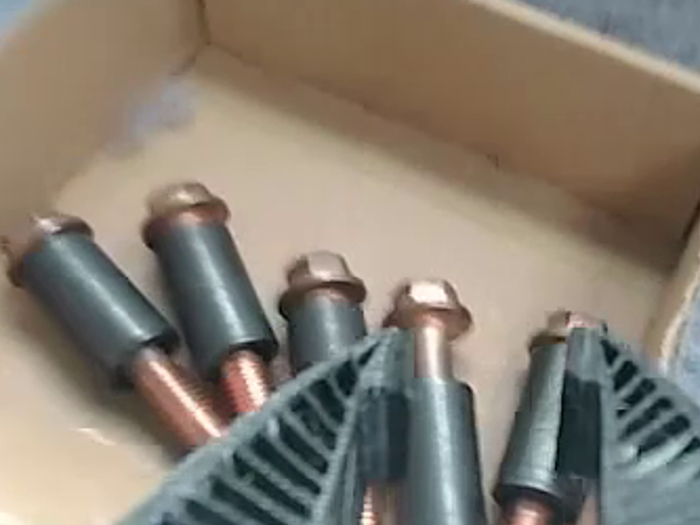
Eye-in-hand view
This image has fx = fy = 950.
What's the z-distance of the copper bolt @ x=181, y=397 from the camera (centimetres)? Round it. approximately 21 cm
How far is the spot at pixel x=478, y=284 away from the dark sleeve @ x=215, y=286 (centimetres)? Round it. approximately 6 cm
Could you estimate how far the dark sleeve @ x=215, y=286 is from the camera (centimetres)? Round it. approximately 22 cm
